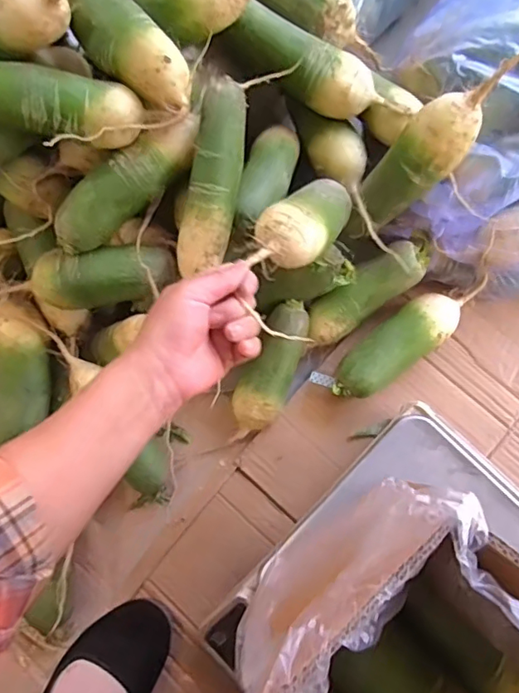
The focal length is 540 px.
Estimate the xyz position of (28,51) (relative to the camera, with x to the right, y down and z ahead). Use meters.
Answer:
(-0.200, -0.255, 0.476)

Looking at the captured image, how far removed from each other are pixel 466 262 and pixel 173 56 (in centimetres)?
35.5

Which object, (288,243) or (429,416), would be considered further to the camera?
(429,416)

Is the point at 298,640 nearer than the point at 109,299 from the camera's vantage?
Yes

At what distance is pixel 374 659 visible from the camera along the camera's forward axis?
372mm

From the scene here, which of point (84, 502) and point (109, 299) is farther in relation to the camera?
point (109, 299)

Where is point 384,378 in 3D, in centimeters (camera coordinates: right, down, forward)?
(13.5, 3.4, 58.5)

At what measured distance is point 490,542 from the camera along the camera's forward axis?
0.819 feet

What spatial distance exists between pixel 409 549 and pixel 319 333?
36.7 centimetres

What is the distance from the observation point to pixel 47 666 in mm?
576

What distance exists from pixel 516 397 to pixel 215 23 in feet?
1.666

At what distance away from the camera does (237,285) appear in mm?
410

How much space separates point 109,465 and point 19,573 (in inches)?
3.22

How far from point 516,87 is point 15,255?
1.825 feet

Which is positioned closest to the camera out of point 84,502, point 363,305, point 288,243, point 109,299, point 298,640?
point 298,640

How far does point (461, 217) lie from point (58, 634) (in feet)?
2.062

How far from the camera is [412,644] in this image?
0.377 meters

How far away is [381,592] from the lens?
9.77 inches

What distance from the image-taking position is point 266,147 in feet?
1.882

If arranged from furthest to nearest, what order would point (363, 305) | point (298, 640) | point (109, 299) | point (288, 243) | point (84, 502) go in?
point (363, 305) > point (109, 299) > point (288, 243) > point (84, 502) > point (298, 640)

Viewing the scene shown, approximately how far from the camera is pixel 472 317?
637 millimetres

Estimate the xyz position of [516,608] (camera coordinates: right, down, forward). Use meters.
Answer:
(0.118, 0.120, 0.246)

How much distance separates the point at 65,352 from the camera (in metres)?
0.570
